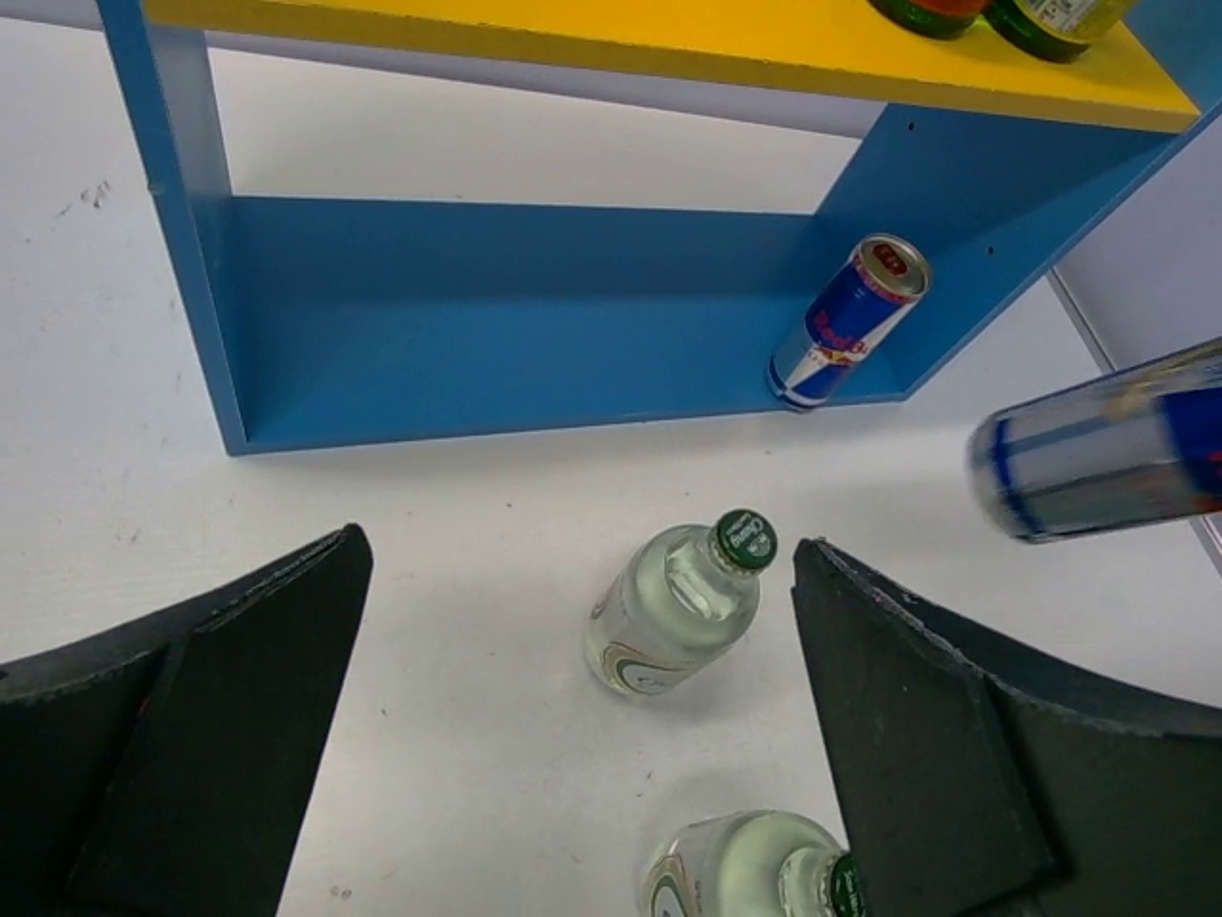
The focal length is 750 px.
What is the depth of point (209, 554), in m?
0.404
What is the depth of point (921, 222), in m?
0.572
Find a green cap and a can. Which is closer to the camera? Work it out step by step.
Green cap: at (745, 533), depth ≈ 30.7 cm
Can: at (884, 277), depth ≈ 46.0 cm
Compare the depths: 30.7 < 46.0
Closer: green cap
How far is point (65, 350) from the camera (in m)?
0.436
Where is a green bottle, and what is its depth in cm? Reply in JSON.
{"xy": [1054, 29], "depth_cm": 35.2}
